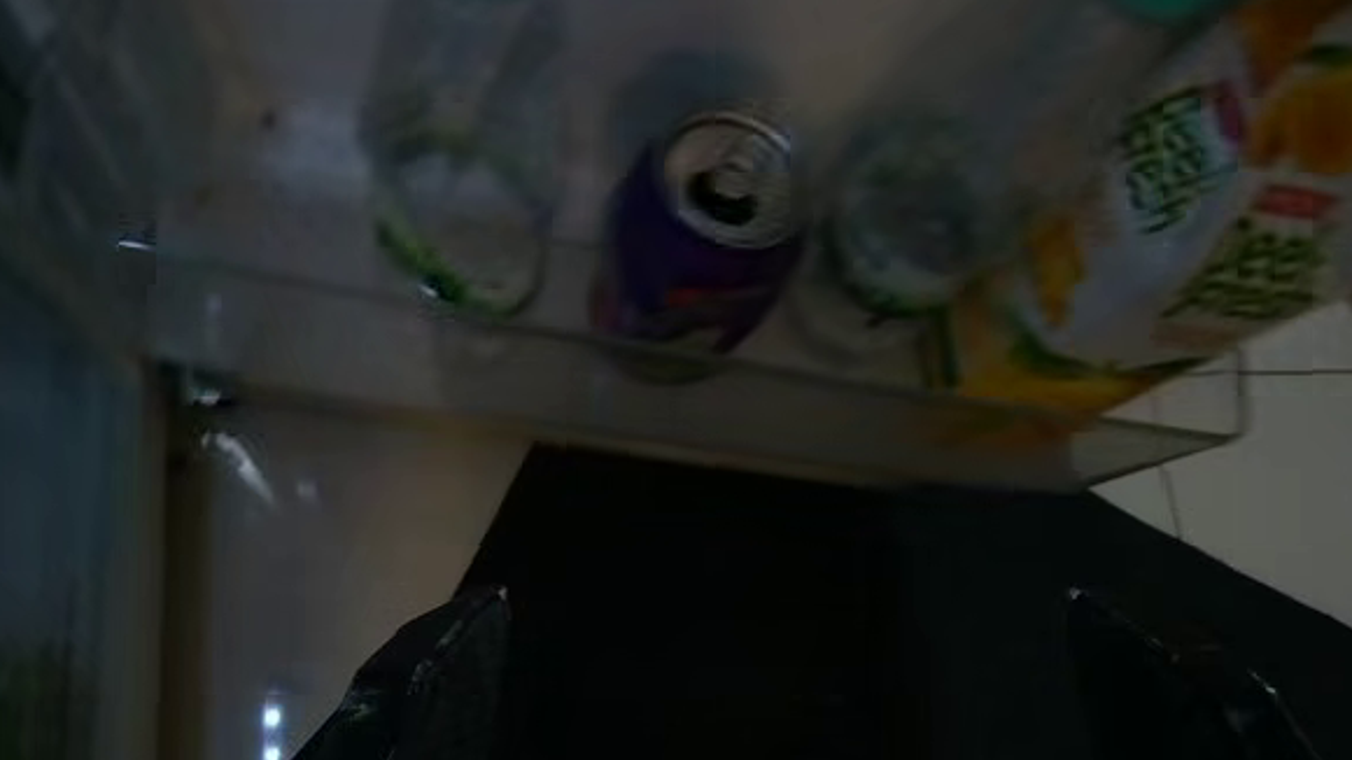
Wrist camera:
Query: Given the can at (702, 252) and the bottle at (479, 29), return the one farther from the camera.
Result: Looking at the can at (702, 252) and the bottle at (479, 29), the one further back is the can.
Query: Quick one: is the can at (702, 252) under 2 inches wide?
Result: No.
